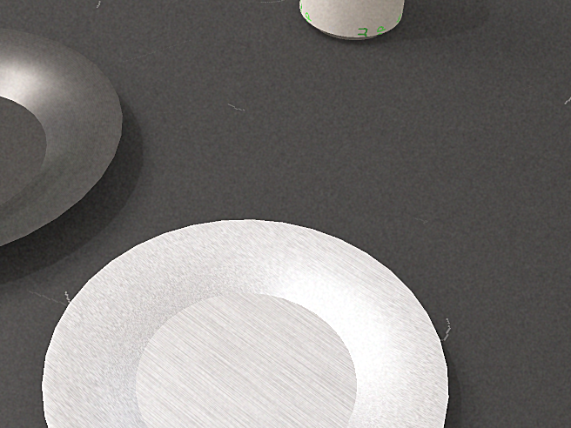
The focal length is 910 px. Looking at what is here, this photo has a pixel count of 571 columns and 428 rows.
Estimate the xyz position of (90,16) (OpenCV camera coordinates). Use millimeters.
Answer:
(-116, -118, 541)

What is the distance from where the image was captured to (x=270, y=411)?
34.8cm

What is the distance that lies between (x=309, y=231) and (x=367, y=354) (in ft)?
0.212

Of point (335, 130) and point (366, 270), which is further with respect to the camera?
point (335, 130)

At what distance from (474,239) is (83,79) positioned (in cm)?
21.4

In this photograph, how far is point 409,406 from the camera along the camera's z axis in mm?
343

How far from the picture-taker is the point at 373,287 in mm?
383

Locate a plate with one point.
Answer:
[245, 352]

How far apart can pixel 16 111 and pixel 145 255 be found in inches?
5.21

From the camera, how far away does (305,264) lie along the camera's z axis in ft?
1.289

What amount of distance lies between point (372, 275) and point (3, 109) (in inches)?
8.52

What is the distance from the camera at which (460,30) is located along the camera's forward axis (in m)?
0.548

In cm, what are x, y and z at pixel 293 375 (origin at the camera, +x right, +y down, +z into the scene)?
(0.3, 6.4, 36.0)

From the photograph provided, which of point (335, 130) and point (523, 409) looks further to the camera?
point (335, 130)

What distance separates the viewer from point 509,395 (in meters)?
0.363

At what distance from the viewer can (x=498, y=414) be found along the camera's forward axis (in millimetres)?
357

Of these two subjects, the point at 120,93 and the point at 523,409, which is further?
the point at 120,93

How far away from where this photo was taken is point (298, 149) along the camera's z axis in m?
0.464
